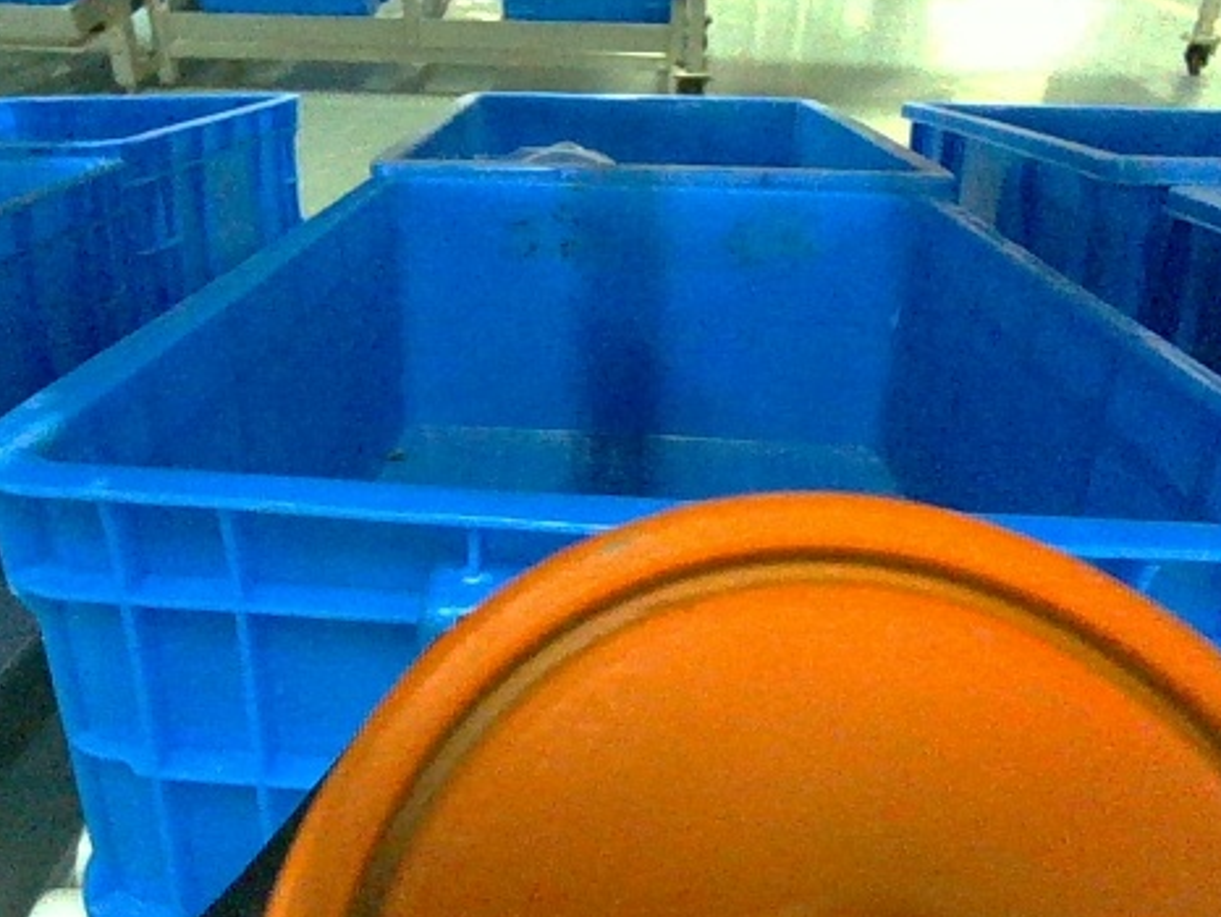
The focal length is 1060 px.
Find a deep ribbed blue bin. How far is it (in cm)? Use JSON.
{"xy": [881, 360], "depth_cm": 62.3}
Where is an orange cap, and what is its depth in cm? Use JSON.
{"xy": [769, 761], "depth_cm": 8.4}
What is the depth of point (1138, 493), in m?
0.327
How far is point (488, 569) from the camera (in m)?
0.223
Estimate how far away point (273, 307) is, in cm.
40.8
